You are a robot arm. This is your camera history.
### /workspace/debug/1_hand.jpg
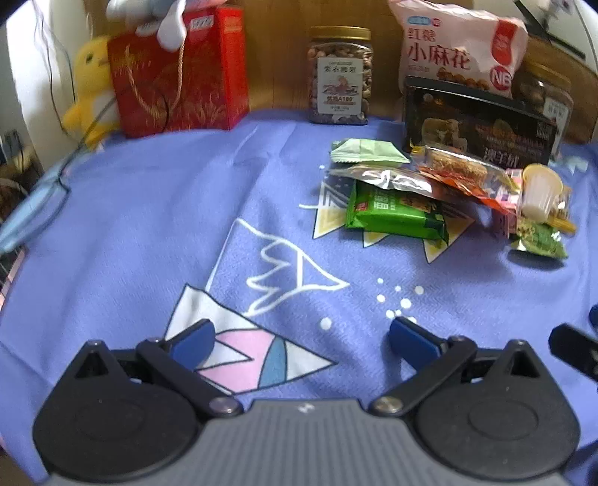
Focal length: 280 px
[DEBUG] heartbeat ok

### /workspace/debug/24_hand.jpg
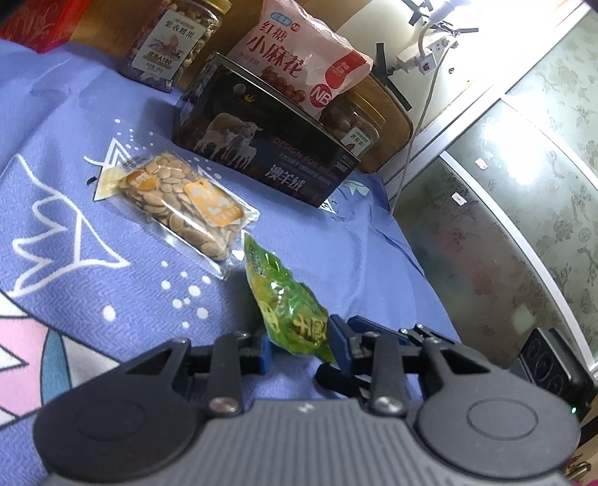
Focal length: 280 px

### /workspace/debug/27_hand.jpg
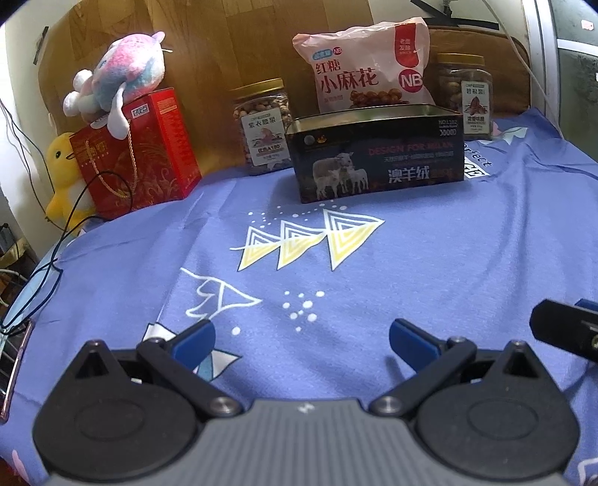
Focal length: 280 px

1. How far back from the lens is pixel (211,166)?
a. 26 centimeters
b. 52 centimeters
b.
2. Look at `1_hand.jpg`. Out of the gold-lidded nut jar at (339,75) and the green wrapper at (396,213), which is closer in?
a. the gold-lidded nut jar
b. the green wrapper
b.
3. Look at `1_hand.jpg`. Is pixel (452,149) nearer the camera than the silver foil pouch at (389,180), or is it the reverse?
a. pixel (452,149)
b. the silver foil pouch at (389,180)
b.
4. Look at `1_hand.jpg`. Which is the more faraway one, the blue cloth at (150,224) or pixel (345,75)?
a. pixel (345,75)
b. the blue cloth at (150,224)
a.
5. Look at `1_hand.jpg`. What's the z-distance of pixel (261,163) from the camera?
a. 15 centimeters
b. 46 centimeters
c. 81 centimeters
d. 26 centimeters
d.
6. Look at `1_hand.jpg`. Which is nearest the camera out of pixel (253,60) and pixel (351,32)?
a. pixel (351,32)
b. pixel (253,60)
a.
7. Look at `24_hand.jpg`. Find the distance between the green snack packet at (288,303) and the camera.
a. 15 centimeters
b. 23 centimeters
a.
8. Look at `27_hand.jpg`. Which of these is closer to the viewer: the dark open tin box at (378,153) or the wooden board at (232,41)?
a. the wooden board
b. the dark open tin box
b.
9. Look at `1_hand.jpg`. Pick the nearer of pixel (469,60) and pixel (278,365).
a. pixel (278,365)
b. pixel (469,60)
a.
